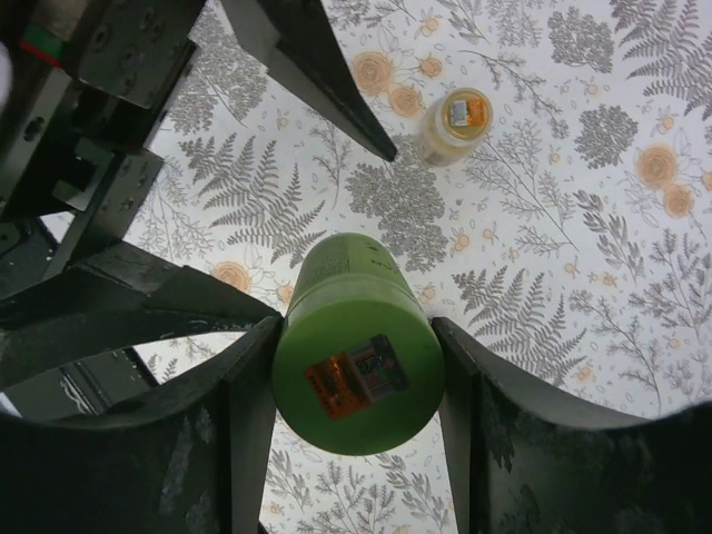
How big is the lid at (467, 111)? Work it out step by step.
True size: about 3.7 cm
Endpoints: (467, 88), (467, 140)
Size in pixels = 140 - 88 = 52 px
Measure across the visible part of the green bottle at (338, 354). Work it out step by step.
True size: about 4.7 cm
Endpoints: (273, 390), (421, 310)
Size in pixels = sqrt((421 - 273)^2 + (390 - 310)^2) = 168 px
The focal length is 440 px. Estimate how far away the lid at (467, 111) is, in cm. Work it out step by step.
Distance from the camera = focal length * true size / size in pixels = 440 * 3.7 / 52 = 31.3 cm
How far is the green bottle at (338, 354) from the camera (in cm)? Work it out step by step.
Distance from the camera = focal length * true size / size in pixels = 440 * 4.7 / 168 = 12.3 cm
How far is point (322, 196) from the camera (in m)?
0.412
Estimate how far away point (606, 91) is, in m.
0.410
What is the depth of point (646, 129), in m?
0.415
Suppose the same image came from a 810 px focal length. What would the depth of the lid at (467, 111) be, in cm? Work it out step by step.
Distance from the camera = focal length * true size / size in pixels = 810 * 3.7 / 52 = 57.6 cm
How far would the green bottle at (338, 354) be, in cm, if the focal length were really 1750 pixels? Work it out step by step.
Distance from the camera = focal length * true size / size in pixels = 1750 * 4.7 / 168 = 49.0 cm
